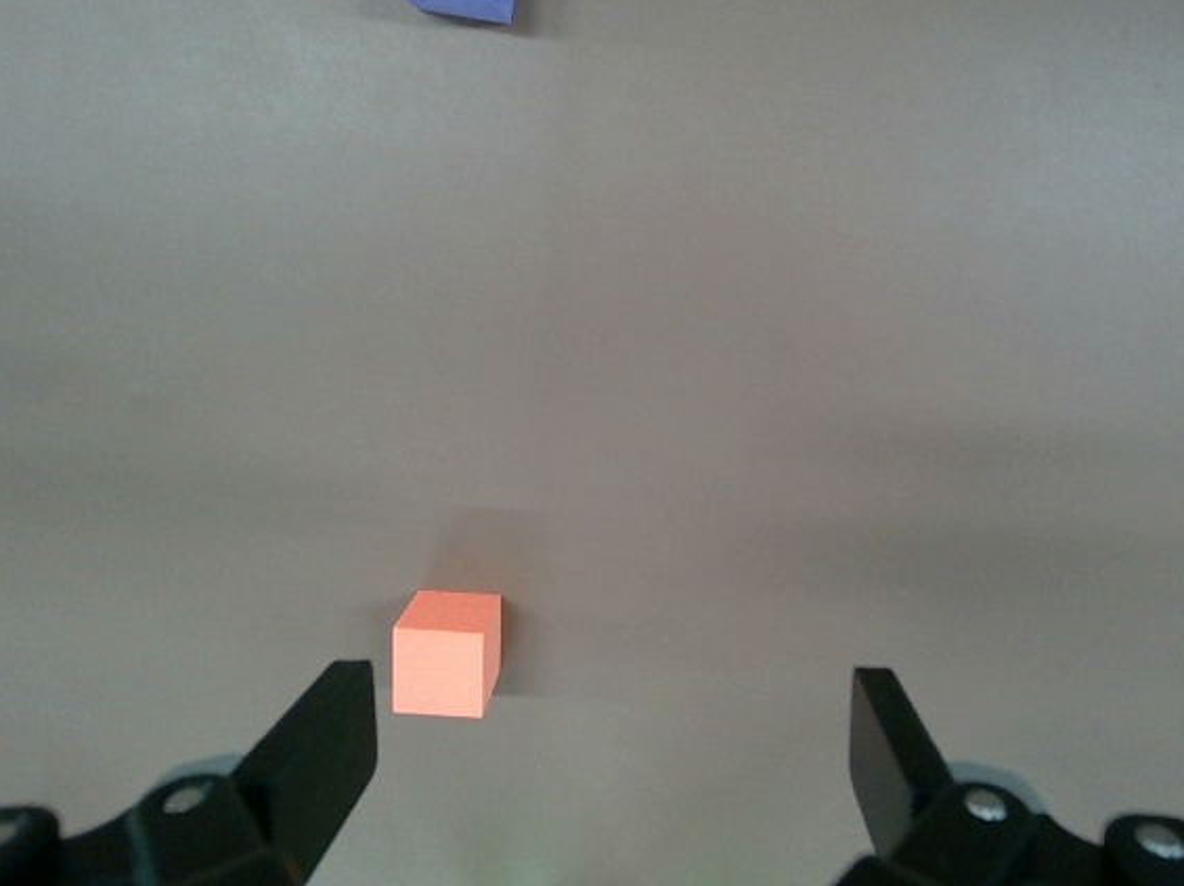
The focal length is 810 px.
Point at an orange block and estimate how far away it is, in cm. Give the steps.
Pixel: (447, 633)
Opposite edges: (443, 715), (449, 592)
Apparent size = √((449 - 443)² + (715 - 592)²) = 123 px
Real size ≈ 8.3 cm
Distance = focal length × real size / apparent size = 810 × 8.3 / 123 = 54.7 cm
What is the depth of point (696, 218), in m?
0.537
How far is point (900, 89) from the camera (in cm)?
52.3
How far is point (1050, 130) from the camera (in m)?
0.529
